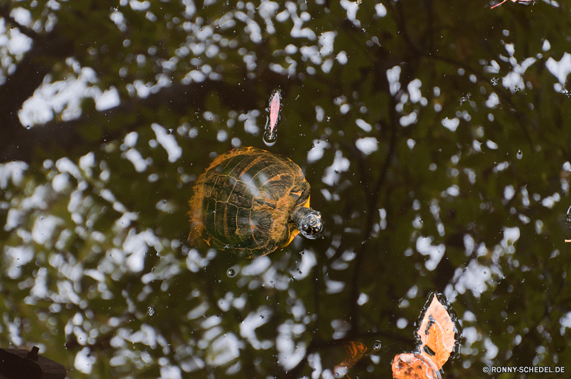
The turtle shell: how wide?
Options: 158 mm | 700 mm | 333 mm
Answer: 158 mm
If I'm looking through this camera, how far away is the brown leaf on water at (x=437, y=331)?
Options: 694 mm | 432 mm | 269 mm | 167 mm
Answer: 694 mm
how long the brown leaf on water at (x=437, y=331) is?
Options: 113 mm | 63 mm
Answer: 113 mm
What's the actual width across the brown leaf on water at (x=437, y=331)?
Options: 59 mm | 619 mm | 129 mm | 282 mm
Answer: 59 mm
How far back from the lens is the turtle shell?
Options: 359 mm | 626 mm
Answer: 626 mm
